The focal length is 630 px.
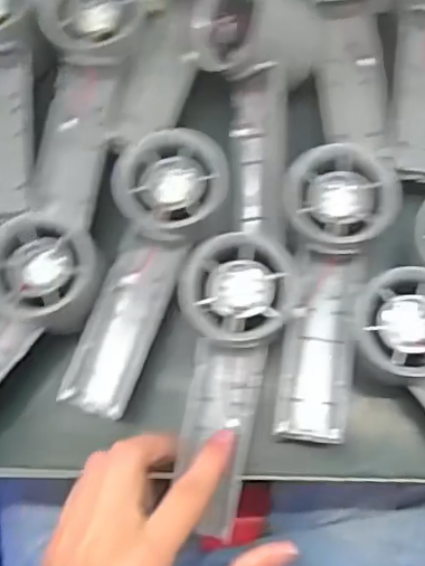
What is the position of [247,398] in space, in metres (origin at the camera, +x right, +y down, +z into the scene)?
(0.020, 0.063, 0.341)

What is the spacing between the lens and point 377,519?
0.492m

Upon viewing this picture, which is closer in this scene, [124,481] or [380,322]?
[124,481]

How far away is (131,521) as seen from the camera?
29.0 centimetres

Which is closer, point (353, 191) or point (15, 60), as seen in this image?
point (353, 191)

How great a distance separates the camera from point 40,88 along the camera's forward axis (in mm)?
405

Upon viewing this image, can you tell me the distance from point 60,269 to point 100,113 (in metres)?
0.105

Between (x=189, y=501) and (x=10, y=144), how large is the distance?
9.34 inches

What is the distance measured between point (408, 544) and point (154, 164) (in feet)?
1.170

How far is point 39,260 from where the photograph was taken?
0.356 m

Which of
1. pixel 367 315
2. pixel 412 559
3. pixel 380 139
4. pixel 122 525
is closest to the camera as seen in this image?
pixel 122 525

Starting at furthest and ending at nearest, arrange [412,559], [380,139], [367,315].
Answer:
1. [412,559]
2. [380,139]
3. [367,315]

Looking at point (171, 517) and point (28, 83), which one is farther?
point (28, 83)

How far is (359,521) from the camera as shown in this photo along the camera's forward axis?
0.494 meters

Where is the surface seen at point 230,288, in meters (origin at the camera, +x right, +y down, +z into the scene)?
(0.011, 0.003, 0.340)

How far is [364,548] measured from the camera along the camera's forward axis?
491 millimetres

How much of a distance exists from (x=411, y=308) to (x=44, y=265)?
7.87 inches

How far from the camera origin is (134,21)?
0.395 metres

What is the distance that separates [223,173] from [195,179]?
16mm

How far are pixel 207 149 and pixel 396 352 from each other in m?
0.152

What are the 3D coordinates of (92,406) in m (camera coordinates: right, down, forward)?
(-0.066, 0.069, 0.355)

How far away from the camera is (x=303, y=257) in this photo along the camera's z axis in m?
0.355

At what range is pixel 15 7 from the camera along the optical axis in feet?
1.328
